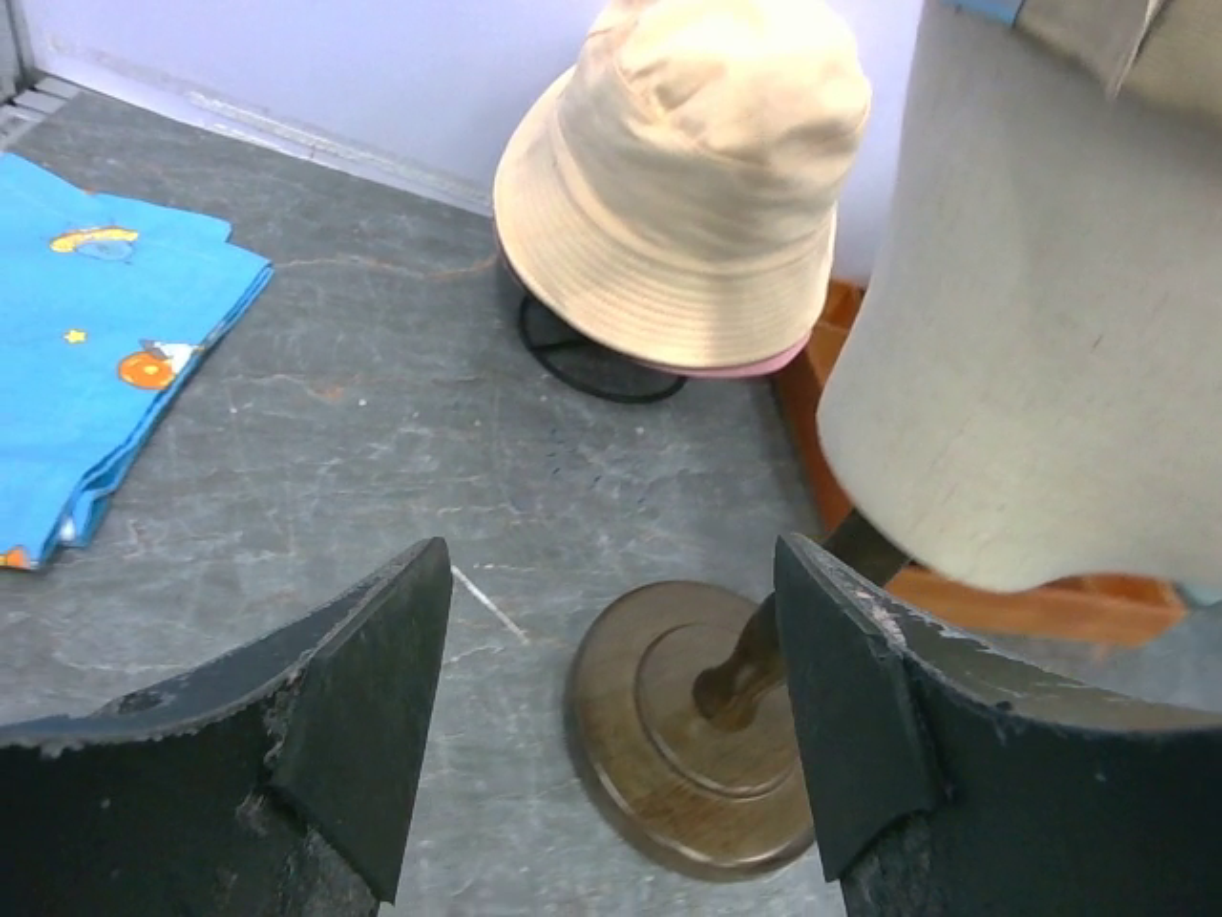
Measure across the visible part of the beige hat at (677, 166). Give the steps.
Real size ≈ 22.1 cm
Edges: (517, 129), (835, 204)
Apparent size = √((835 − 517)² + (204 − 129)²) = 327 px
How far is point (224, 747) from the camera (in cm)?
6.3
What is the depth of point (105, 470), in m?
0.363
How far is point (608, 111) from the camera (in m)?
0.406
